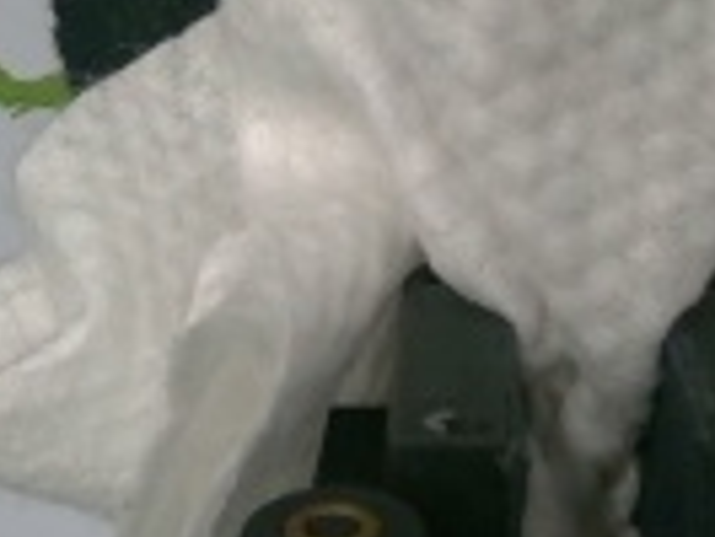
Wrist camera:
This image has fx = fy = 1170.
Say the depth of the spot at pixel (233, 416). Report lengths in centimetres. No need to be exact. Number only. 9
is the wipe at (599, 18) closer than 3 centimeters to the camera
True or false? False.
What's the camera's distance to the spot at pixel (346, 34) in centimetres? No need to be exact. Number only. 9
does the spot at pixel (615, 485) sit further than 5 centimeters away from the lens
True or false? True.
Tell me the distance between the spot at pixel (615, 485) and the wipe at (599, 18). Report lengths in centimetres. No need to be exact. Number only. 4
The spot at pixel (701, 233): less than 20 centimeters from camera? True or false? True.
